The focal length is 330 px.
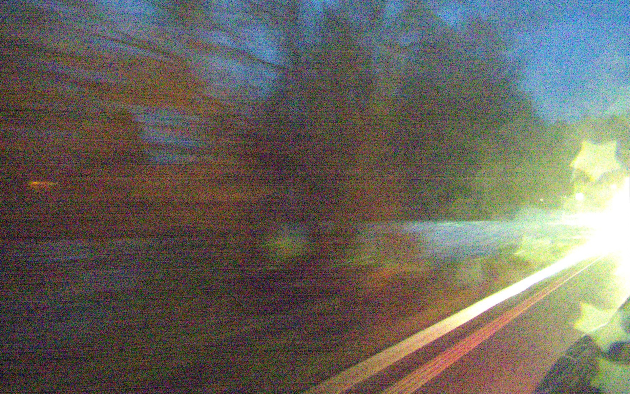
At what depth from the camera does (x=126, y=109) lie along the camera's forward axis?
2616 mm

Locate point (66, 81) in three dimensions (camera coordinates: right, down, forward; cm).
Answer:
(-184, -81, 245)

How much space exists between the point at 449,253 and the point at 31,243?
10115 mm

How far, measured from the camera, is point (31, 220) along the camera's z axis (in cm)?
229

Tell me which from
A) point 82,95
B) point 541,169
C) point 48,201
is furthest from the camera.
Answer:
point 541,169

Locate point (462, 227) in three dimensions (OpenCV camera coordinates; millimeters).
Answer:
(7853, 1713, 16815)

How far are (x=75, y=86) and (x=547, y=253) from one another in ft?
30.1

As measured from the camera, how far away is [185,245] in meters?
6.18

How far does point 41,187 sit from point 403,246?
11.1 metres

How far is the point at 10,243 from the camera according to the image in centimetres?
226

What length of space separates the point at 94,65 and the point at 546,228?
18.0 meters

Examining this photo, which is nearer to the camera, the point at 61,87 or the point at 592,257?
the point at 61,87

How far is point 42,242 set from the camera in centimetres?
233

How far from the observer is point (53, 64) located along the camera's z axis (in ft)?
7.30

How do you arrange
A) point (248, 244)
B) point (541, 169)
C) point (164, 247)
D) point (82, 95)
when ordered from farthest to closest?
point (541, 169)
point (248, 244)
point (164, 247)
point (82, 95)

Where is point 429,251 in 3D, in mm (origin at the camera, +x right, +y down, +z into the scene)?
(3892, 1833, 10658)

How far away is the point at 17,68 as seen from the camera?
2.74 metres

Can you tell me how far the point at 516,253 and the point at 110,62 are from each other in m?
8.71

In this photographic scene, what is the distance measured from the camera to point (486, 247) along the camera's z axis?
10.6 m

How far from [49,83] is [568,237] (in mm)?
14073

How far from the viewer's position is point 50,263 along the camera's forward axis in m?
13.3

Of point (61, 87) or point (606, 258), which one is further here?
point (606, 258)

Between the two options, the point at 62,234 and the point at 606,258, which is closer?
the point at 62,234
